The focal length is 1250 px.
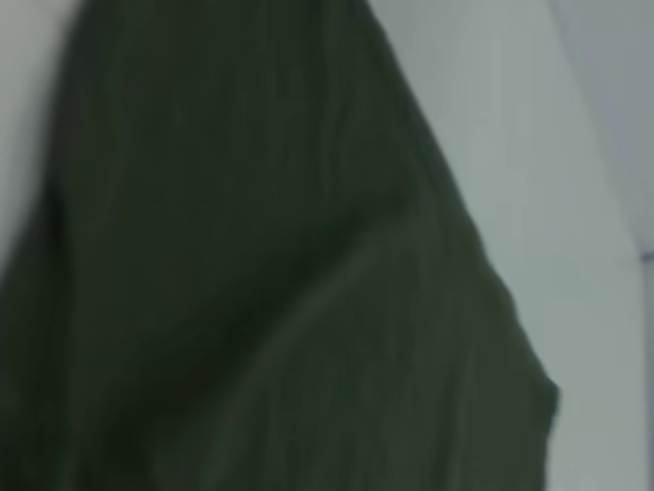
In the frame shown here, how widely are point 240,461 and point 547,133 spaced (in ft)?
1.956

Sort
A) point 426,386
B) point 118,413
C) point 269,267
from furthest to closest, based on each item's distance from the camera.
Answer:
point 426,386 → point 269,267 → point 118,413

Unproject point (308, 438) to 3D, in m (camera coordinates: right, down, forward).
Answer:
(-0.007, 0.077, 0.495)

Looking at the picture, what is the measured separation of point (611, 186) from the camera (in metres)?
1.173

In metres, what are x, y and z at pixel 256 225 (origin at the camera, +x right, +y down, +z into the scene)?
(-0.027, -0.008, 0.488)

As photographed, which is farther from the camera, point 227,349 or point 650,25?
point 650,25

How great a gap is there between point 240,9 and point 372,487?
0.210 meters

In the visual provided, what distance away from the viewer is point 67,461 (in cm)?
33.8

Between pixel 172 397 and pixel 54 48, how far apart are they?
11.3 cm

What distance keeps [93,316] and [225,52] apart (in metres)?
0.159

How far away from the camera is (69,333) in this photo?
13.87 inches

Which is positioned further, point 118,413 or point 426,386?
point 426,386

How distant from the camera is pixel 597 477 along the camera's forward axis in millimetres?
941

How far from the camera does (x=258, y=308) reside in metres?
0.463

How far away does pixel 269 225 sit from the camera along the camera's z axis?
497 mm

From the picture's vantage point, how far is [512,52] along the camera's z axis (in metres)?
0.919

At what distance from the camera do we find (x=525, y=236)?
2.846ft

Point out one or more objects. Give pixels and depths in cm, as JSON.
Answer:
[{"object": "hemmed sleeve", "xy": [254, 467], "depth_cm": 44.8}]
